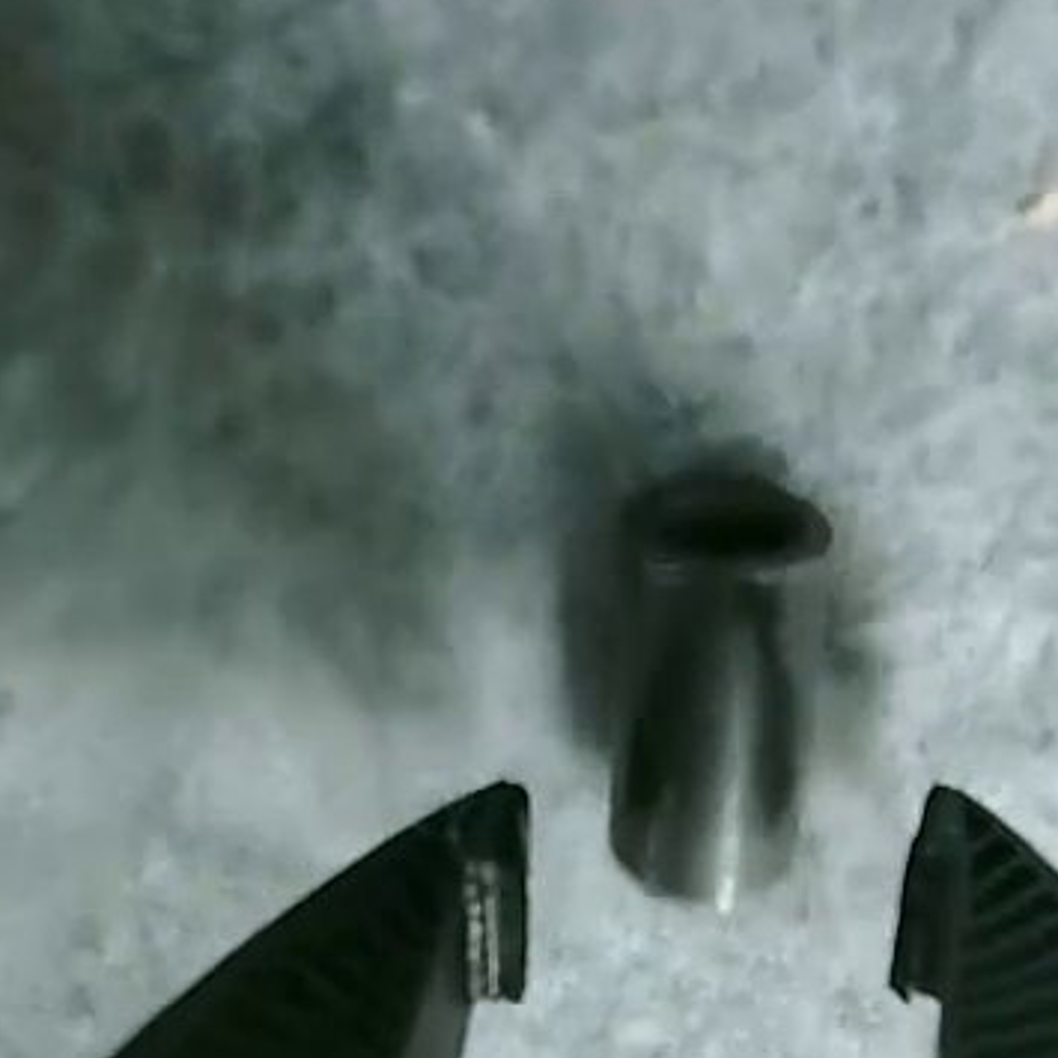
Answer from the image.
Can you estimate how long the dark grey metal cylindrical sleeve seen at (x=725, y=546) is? 3.7 cm.
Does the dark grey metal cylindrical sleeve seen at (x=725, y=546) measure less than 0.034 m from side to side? Yes.
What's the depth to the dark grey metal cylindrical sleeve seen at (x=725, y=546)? 10.7 cm.
